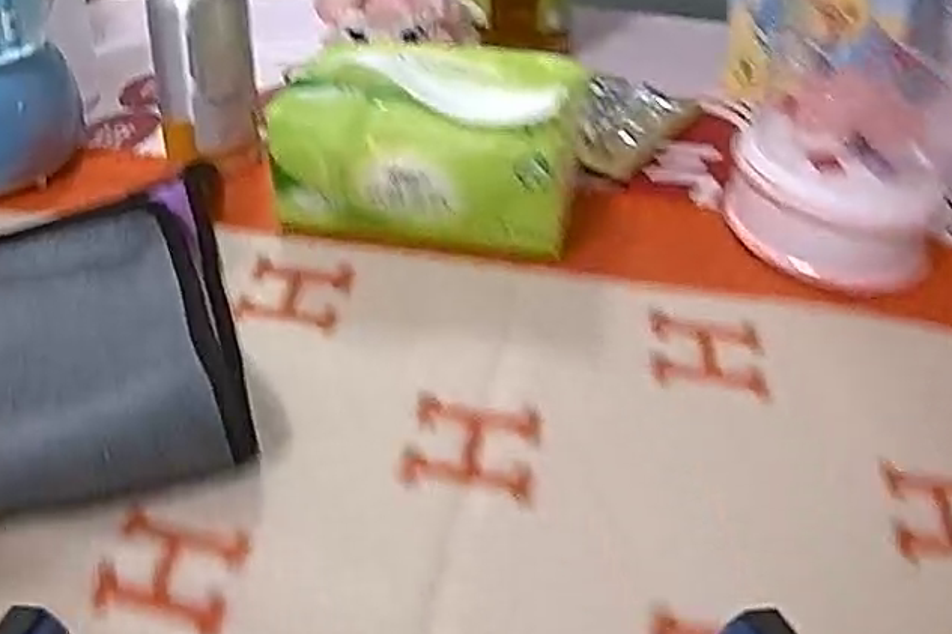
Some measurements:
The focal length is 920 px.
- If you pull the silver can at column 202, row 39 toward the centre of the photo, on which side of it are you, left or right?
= right
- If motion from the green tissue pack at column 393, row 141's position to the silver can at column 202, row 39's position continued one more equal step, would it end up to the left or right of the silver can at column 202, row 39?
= left
